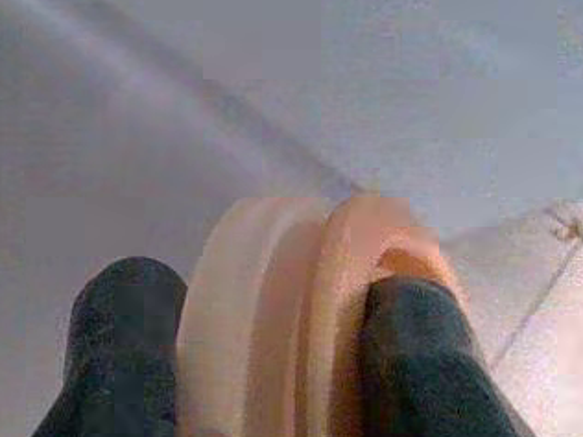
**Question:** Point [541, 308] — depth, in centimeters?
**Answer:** About 68.8 centimeters

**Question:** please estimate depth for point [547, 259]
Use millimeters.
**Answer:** About 697 millimeters

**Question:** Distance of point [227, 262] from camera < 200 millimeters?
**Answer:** Yes

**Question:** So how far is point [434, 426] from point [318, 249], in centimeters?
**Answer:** About 3.3 centimeters

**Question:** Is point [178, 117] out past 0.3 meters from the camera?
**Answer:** Yes

